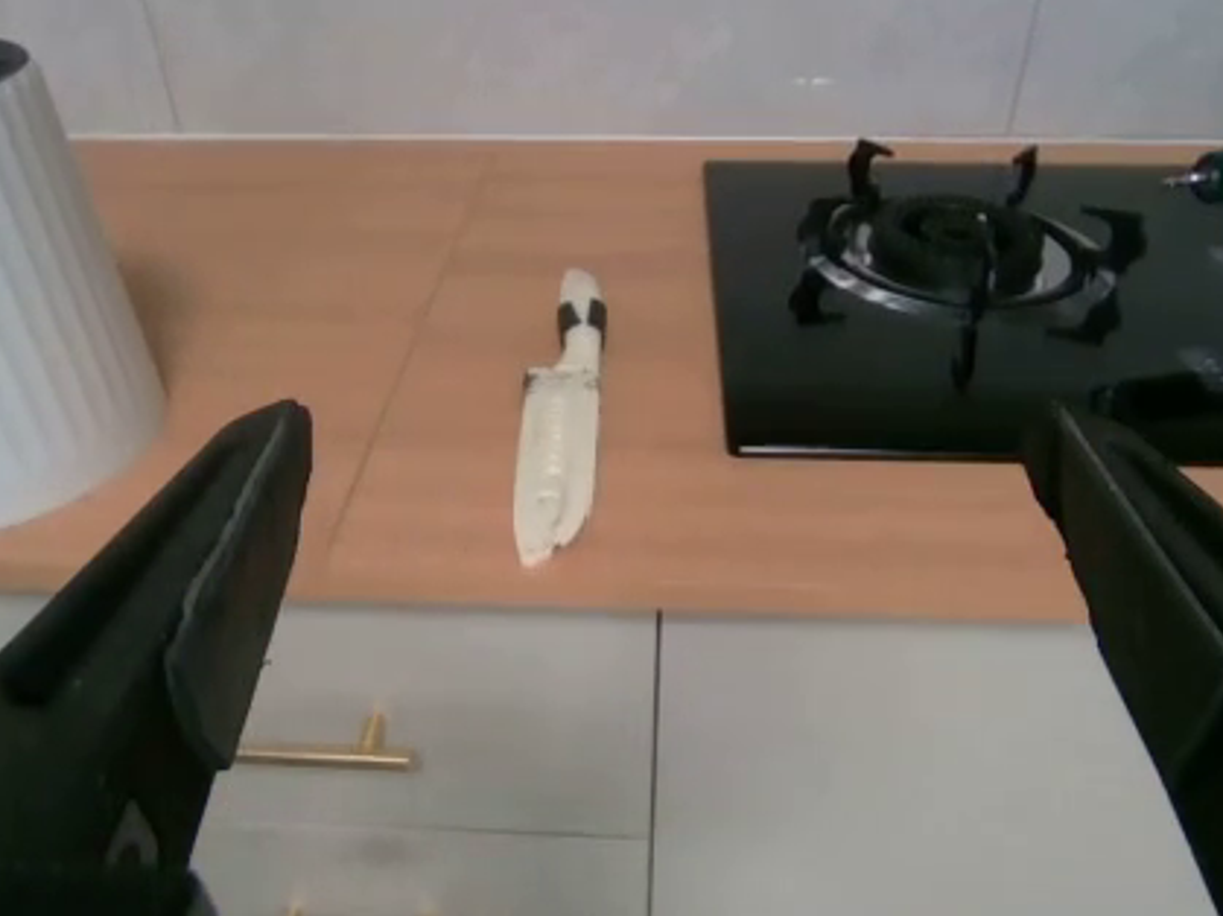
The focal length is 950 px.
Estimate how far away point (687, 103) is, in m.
0.931
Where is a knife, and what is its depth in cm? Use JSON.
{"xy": [561, 427], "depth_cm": 50.0}
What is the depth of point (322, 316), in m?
0.610
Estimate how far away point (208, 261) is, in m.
0.670
